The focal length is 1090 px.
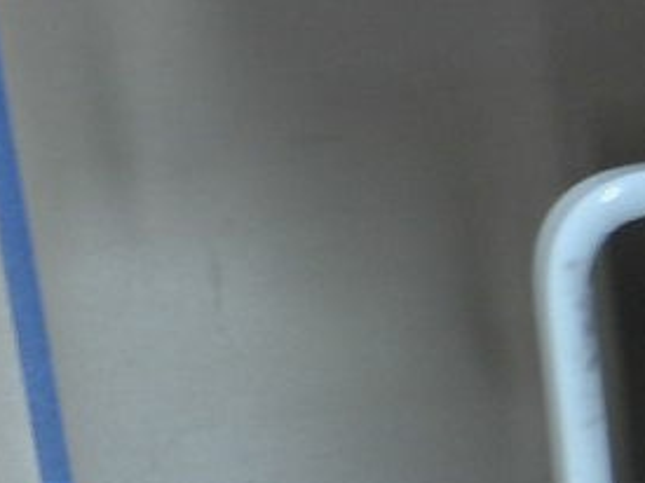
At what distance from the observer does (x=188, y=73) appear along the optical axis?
0.321 m

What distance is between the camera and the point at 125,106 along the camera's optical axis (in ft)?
1.054

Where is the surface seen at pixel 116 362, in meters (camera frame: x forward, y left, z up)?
(0.331, 0.063, -0.037)

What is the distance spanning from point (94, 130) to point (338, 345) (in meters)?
0.099

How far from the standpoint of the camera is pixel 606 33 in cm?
32.9

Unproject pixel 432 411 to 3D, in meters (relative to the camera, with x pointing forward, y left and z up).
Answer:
(0.339, -0.033, -0.052)

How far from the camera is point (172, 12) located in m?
0.319

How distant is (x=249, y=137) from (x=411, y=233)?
56 millimetres

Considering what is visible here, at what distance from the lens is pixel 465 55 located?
12.85 inches

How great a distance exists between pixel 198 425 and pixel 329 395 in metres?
0.041

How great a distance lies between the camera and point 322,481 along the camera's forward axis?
33.9cm

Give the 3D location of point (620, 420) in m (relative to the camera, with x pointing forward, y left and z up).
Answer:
(0.343, -0.089, -0.054)

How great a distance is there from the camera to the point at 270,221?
1.078 feet

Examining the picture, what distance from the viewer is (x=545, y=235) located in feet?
0.609

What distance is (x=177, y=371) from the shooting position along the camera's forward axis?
33.2 cm

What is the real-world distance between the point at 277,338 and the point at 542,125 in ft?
0.330

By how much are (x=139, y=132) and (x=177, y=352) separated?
68mm

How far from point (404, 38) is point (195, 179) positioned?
0.074 m
